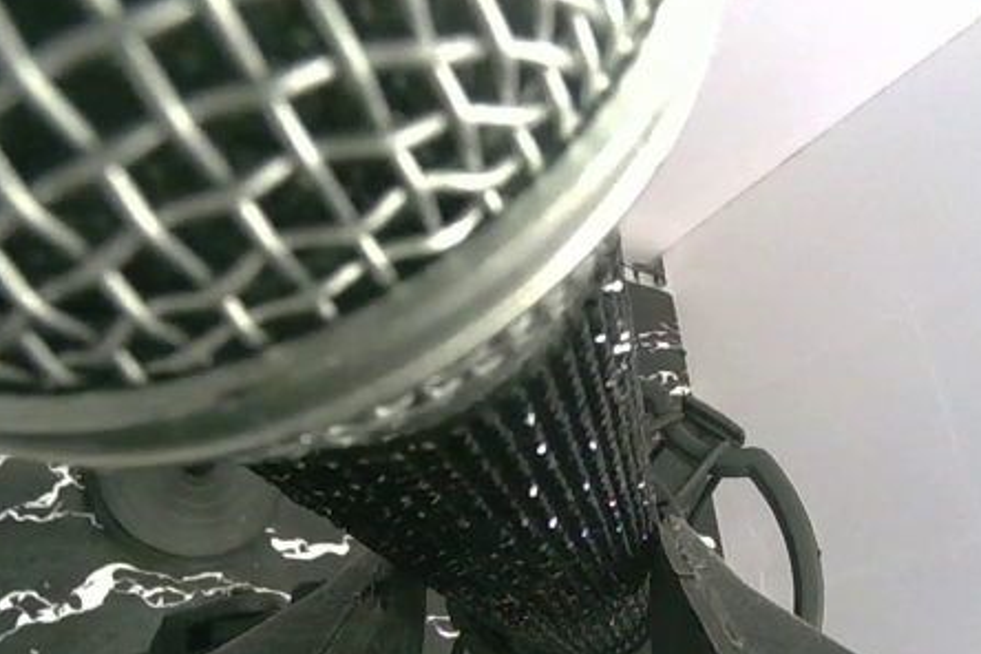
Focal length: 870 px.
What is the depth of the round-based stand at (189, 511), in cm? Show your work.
Actual size ~ 9.8 cm
Opposite edges: (102, 517), (276, 507)
Size in the image = sqrt((276 - 102)**2 + (517 - 507)**2) = 174 px
Depth = focal length * actual size / size in the image = 870 * 9.8 / 174 = 49.0 cm
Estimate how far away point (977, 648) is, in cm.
62.4
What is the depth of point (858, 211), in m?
0.744
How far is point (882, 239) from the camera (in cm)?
72.4
